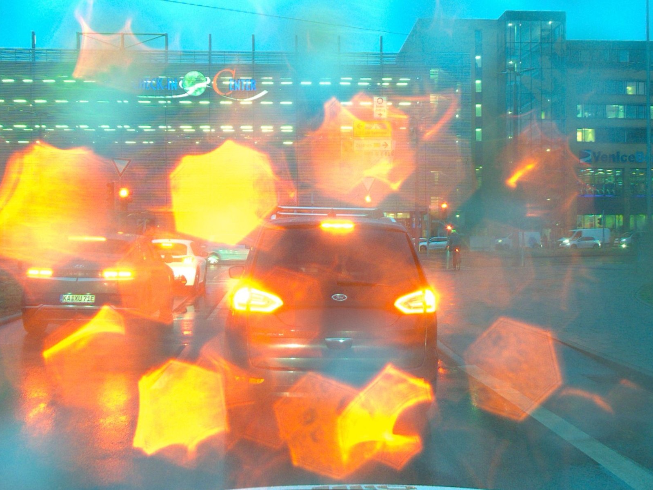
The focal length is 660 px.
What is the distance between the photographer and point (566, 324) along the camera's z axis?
11.0 metres

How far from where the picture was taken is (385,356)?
5047mm

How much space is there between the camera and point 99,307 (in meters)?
10.1

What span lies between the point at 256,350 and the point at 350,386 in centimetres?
77

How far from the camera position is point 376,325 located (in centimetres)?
509

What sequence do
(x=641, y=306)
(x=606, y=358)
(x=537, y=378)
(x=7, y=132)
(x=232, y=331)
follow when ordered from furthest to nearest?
(x=7, y=132) → (x=641, y=306) → (x=606, y=358) → (x=537, y=378) → (x=232, y=331)

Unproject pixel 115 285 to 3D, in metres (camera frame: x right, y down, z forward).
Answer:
(-3.23, 0.59, 10.12)

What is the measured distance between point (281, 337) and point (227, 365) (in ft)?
1.50

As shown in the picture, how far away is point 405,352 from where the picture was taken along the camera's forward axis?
16.6 ft

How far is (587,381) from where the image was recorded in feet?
24.7

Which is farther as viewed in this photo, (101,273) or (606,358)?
(101,273)

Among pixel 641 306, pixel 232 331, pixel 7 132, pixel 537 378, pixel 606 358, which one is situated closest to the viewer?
pixel 232 331

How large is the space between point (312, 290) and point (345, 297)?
0.27 m

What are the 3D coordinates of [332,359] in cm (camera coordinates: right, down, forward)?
(5, 83, 499)

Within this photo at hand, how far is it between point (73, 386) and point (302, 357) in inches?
244

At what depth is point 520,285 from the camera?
61.3ft

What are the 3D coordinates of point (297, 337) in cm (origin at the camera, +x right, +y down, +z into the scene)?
(-22, 67, 504)

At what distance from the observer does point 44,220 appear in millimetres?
54339

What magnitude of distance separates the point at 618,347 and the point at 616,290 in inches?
289

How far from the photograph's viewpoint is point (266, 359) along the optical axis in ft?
16.6

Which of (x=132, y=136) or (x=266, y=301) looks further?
(x=132, y=136)

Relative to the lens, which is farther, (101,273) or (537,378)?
(101,273)

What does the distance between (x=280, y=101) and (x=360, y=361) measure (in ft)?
76.1
